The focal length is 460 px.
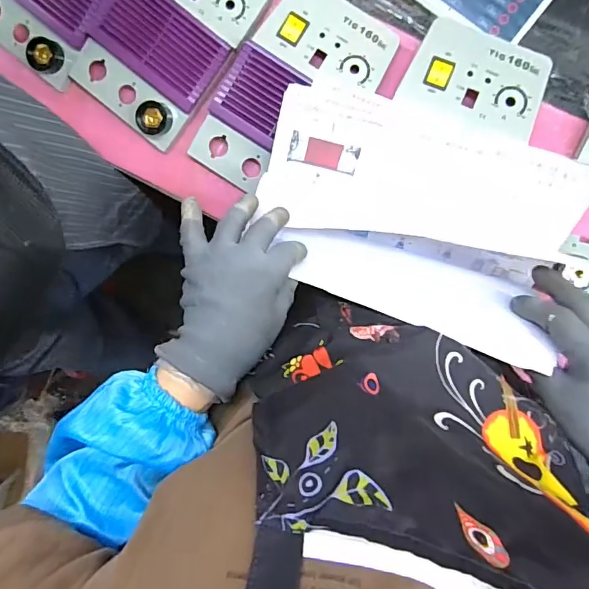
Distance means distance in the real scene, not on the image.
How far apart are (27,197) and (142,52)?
8.67 inches

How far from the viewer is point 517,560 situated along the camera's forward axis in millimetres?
219

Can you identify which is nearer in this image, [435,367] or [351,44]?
[435,367]

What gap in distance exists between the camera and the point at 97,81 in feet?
1.719

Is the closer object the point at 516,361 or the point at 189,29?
the point at 516,361

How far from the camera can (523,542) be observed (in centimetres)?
22.9

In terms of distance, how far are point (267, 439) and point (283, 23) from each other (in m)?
0.438

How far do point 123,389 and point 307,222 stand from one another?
0.878ft

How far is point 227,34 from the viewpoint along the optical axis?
1.597ft

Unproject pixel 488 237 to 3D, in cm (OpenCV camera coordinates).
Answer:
(19.9, -6.4, 48.4)

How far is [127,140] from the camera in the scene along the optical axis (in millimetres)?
553

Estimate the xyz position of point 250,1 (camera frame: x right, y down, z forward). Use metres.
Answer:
(-0.050, -0.334, 0.486)

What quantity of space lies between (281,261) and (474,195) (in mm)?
227

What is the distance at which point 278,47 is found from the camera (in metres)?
0.483

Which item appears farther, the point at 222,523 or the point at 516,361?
the point at 516,361

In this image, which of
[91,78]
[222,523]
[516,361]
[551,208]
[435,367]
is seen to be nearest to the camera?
[222,523]

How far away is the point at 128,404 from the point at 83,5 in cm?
45.9

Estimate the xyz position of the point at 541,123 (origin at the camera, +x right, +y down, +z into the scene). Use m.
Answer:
(0.272, -0.193, 0.509)

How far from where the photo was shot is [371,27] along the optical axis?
48.8cm

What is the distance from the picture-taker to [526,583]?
207mm

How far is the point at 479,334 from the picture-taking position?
1.381ft

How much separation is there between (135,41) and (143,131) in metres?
0.100

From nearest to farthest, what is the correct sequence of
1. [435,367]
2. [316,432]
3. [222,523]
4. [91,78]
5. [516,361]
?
[222,523] < [316,432] < [435,367] < [516,361] < [91,78]
